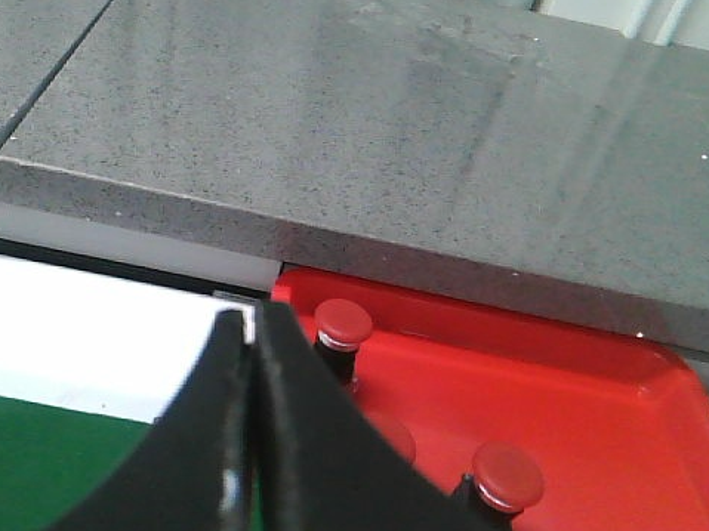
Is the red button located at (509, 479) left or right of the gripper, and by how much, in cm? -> 13.5 cm right, approximately.
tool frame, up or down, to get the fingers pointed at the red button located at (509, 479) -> Move the gripper down.
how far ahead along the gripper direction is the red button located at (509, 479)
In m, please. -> Around 0.211 m to go.
